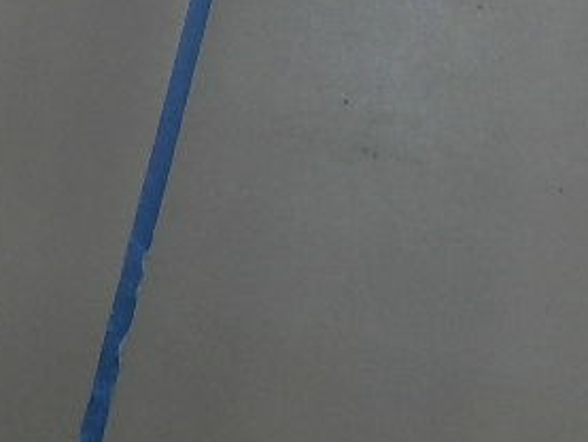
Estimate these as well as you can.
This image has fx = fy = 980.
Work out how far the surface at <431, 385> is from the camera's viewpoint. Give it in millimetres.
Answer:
424 millimetres, roughly.
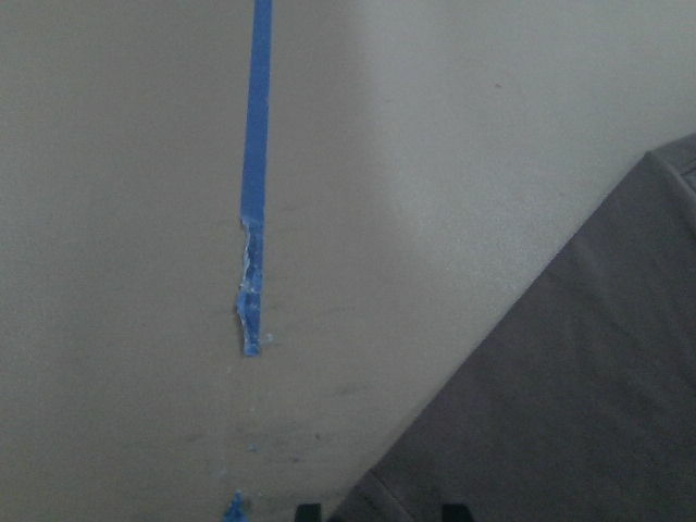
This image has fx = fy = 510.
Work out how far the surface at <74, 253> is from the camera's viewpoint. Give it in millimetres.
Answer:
195 millimetres, roughly.
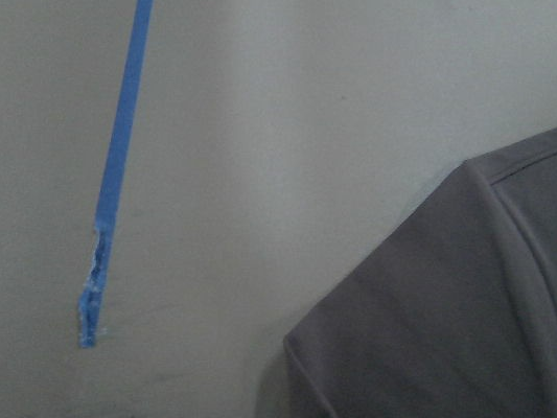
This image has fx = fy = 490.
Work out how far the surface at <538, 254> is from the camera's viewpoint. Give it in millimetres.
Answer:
240 millimetres, roughly.
